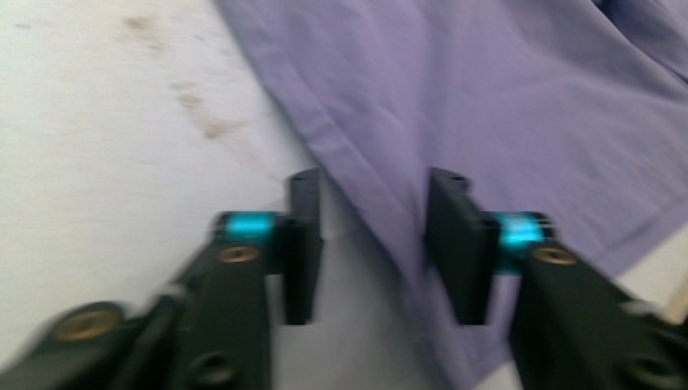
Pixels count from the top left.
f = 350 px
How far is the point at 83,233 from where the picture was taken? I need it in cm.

Roughly 10 centimetres.

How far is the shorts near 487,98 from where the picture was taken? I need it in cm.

Roughly 16 centimetres.

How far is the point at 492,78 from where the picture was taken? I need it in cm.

Roughly 17 centimetres.

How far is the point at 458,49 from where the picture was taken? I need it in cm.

Roughly 17 centimetres.

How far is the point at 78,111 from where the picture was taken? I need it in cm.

Roughly 12 centimetres.

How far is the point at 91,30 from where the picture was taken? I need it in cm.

Roughly 14 centimetres.

